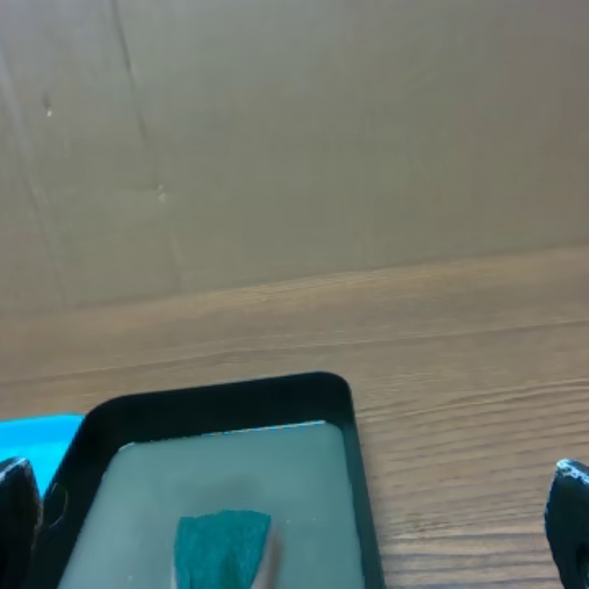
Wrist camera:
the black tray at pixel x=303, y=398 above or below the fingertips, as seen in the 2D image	above
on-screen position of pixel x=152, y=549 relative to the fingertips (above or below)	below
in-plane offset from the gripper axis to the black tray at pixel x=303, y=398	right by 0.8 cm, down by 15.5 cm
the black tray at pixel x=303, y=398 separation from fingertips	28.7 cm
